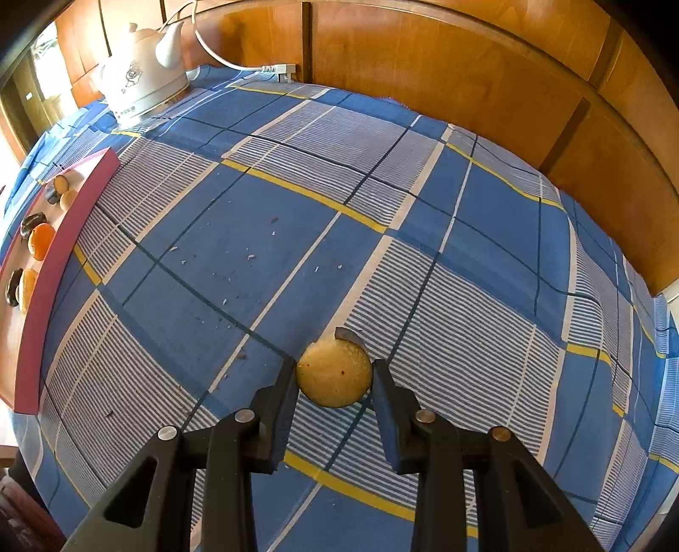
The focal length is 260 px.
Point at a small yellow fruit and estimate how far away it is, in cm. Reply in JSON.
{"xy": [333, 368], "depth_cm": 10.8}
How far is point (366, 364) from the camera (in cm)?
11.2
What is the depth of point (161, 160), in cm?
20.7
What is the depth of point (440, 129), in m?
0.243
